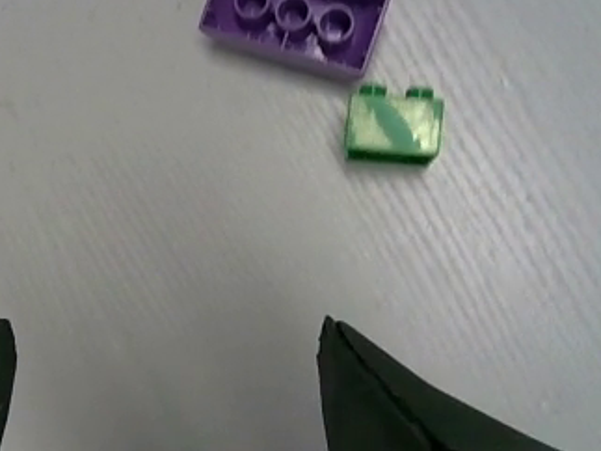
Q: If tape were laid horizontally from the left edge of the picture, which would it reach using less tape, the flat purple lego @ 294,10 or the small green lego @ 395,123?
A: The flat purple lego
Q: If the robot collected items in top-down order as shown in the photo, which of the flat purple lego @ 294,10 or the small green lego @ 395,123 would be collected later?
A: The small green lego
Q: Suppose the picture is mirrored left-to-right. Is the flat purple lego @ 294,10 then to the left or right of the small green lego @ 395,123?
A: Right
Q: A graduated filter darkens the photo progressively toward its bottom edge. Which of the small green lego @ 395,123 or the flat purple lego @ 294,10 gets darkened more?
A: The small green lego
